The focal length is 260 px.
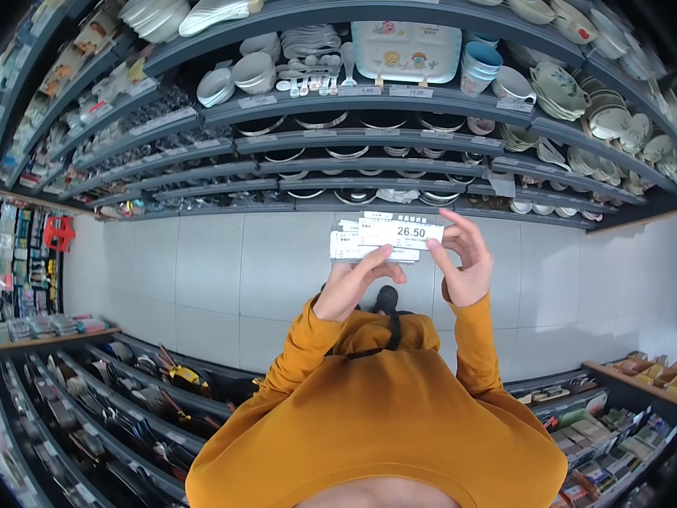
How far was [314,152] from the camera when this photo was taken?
904 millimetres

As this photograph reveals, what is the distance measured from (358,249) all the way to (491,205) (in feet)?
4.283

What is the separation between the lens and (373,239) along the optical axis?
0.973 feet

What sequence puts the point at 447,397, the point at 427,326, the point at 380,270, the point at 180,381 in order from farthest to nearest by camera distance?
the point at 180,381, the point at 427,326, the point at 380,270, the point at 447,397

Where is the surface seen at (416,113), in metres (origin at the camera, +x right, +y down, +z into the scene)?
(0.237, -0.423, 0.676)

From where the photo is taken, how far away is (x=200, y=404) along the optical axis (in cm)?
114.2

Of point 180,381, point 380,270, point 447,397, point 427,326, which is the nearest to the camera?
point 447,397

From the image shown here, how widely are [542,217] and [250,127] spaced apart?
1626 mm

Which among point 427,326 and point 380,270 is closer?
point 380,270

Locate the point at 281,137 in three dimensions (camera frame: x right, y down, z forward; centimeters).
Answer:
(-17.8, -37.0, 75.2)

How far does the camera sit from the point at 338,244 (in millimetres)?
293

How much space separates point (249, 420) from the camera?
0.251 m

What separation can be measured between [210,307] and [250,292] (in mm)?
367

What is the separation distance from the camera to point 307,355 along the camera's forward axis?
34.6cm

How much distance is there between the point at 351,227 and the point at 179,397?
151.3 cm

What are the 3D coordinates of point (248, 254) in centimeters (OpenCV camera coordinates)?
(-58.2, 0.1, 161.7)

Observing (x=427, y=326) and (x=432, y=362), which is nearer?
(x=432, y=362)

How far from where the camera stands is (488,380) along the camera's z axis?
0.326 meters

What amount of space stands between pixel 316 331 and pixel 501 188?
1077mm

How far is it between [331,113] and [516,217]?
1225 millimetres

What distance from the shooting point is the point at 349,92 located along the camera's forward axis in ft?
1.700

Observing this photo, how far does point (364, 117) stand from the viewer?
28.46 inches
